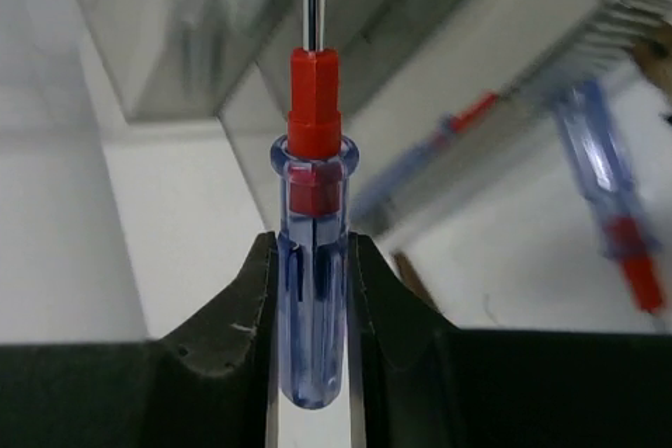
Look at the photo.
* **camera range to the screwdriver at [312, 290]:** 14 centimeters
